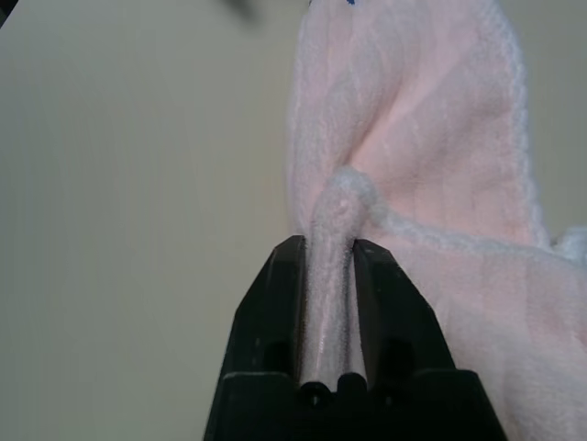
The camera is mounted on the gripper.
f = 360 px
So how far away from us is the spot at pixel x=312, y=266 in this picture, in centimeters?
Its depth is about 11.9 cm.
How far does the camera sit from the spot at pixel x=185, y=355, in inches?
The depth is 5.1 in.
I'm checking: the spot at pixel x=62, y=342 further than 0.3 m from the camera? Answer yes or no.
no
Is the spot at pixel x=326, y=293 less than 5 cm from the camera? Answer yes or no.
no
